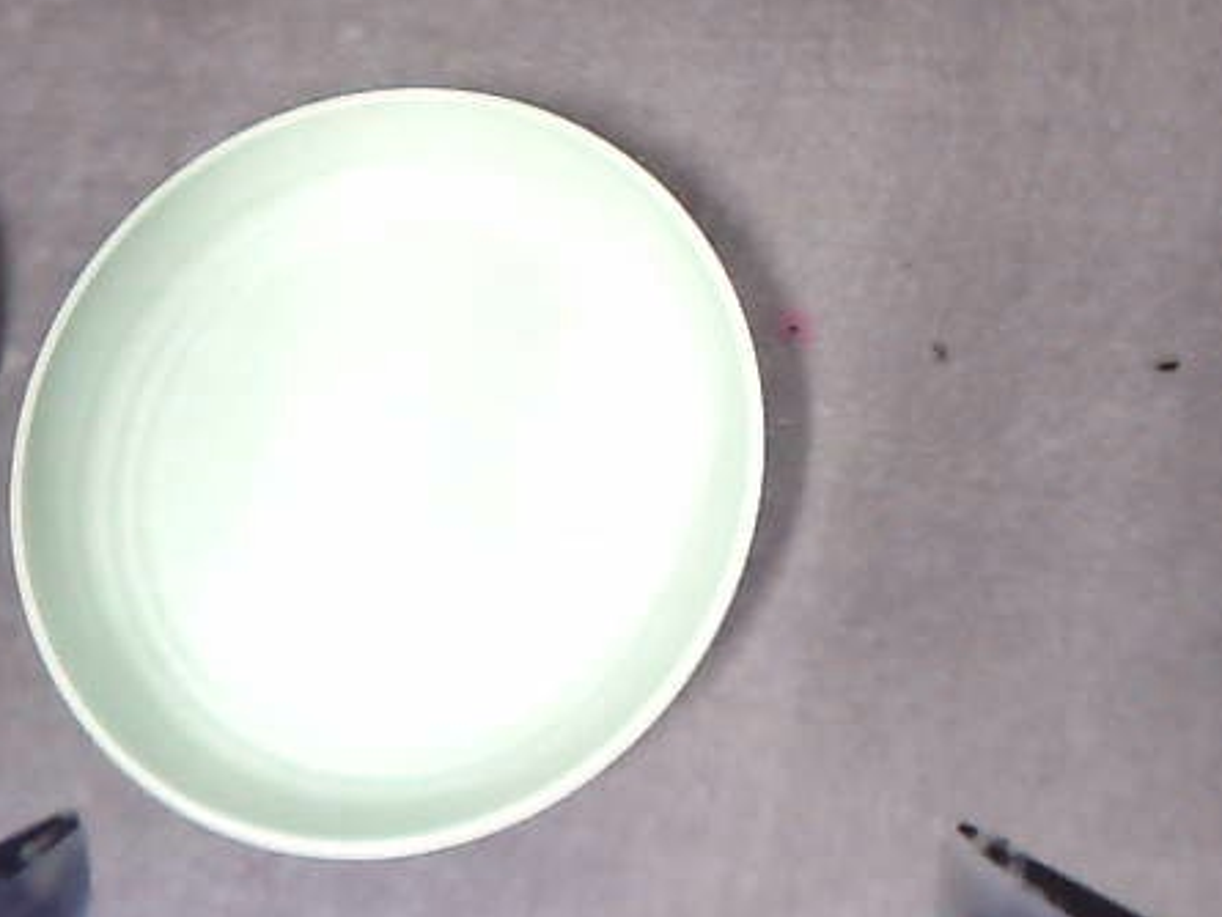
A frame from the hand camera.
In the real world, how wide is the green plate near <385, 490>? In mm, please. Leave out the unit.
203

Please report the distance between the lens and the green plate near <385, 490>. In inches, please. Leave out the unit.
13.4

